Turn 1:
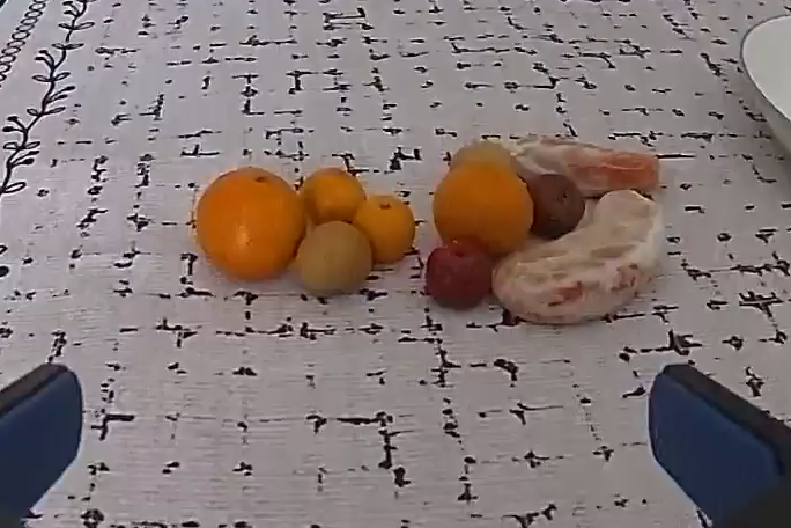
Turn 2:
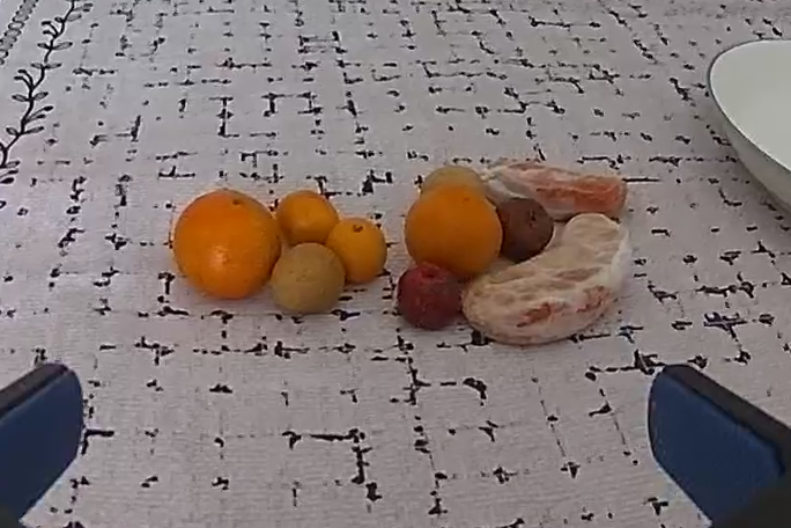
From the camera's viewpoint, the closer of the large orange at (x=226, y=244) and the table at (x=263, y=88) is the large orange.
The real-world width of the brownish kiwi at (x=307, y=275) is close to 2.6 centimetres.
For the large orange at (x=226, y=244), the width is 4.0 centimetres.
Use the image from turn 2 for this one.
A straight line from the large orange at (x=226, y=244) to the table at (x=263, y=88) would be 16.2 centimetres long.
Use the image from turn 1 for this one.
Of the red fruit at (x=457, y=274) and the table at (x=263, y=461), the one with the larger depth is the red fruit.
